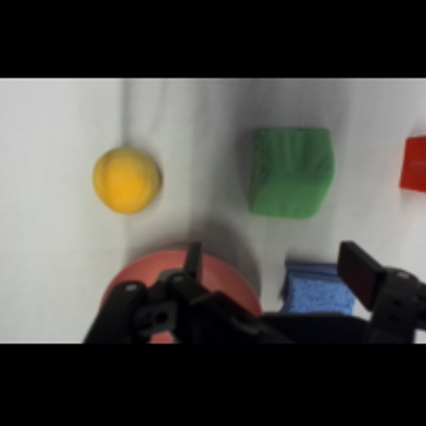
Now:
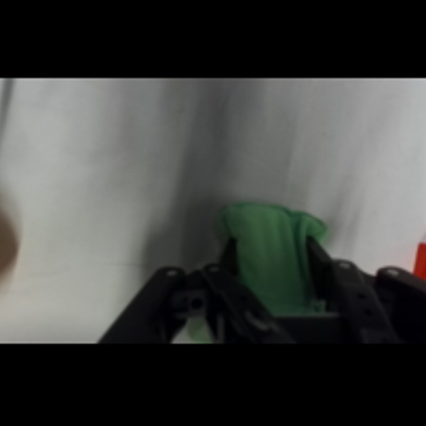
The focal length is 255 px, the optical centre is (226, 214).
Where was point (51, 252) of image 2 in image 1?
[178, 175]
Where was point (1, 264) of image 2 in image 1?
[158, 184]
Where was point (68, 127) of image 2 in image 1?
[175, 107]
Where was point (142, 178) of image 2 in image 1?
[215, 127]
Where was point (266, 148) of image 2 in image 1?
[285, 93]
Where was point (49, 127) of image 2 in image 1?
[166, 109]
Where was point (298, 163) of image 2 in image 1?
[307, 98]
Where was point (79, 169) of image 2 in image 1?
[183, 129]
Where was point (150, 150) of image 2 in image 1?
[217, 110]
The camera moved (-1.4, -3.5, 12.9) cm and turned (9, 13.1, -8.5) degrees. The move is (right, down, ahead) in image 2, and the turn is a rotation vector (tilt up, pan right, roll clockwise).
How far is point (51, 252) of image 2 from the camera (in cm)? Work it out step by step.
Match in image 1: (178, 175)
Lens distortion: small
Without the rotation = (178, 175) rotated by (-9, -13.1, 8.5) degrees = (119, 203)
Shift in x = 119 - 51 = 68 px
Pixels from centre = 119 - 226 = -107 px
Depth = (focal length * move right - pixels from centre * move ahead) / shift = (255 * (-1.4) - (-107) * 12.9) / 68 = (-357 - (-1380.3)) / 68 = 1023.3 / 68 = 15.0 cm
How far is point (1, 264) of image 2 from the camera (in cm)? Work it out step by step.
Match in image 1: (158, 184)
Lens distortion: small
Without the rotation = (158, 184) rotated by (-9, -13.1, 8.5) degrees = (94, 208)
Shift in x = 94 - 1 = 93 px
Pixels from centre = 94 - 226 = -132 px
Depth = (focal length * move right - pixels from centre * move ahead) / shift = (255 * (-1.4) - (-132) * 12.9) / 93 = (-357 - (-1702.8)) / 93 = 1345.8 / 93 = 14.5 cm
